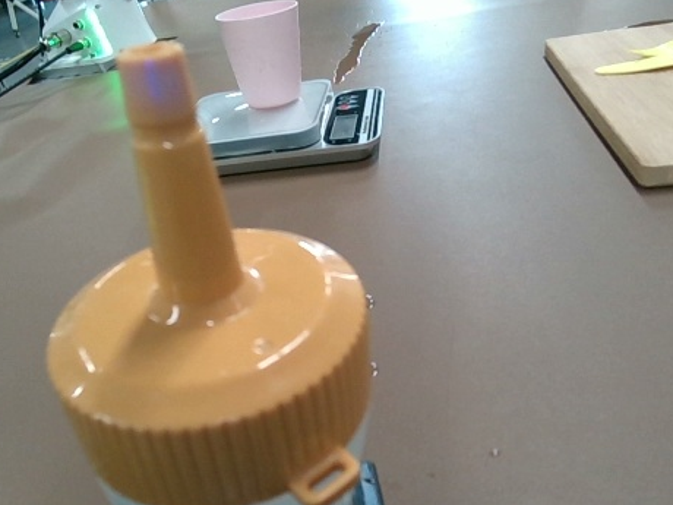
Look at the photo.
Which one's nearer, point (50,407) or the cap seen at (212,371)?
The cap seen at (212,371)
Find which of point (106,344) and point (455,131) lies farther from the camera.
Point (455,131)
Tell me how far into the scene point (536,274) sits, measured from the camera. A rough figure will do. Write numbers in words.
Three hundred forty millimetres
